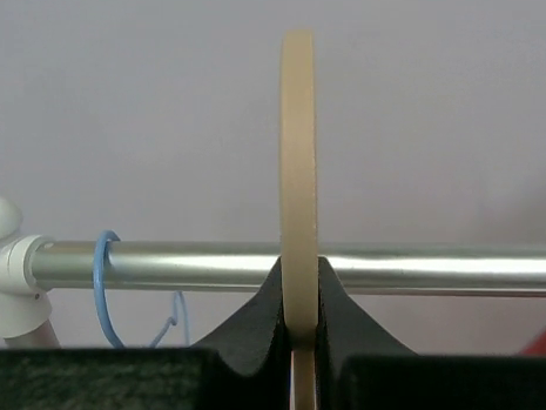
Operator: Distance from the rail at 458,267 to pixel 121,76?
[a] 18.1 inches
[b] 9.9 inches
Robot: a
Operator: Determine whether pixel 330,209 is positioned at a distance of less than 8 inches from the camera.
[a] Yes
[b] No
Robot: b
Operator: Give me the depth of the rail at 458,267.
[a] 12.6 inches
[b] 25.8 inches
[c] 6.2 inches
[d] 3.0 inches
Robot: c
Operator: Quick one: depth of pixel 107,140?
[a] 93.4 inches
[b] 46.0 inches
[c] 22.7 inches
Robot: c
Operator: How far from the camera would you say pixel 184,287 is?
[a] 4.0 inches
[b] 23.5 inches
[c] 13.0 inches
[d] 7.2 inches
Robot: d
